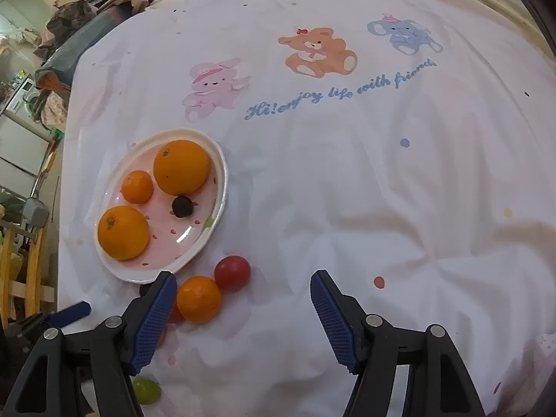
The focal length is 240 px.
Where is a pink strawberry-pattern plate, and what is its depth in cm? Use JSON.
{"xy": [177, 239], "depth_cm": 25.7}
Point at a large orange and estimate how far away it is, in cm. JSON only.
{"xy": [181, 165], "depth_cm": 23.4}
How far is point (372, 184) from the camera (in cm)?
18.9
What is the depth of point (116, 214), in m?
0.233
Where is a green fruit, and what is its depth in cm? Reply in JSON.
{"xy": [147, 391], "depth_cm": 16.8}
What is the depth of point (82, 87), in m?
0.396
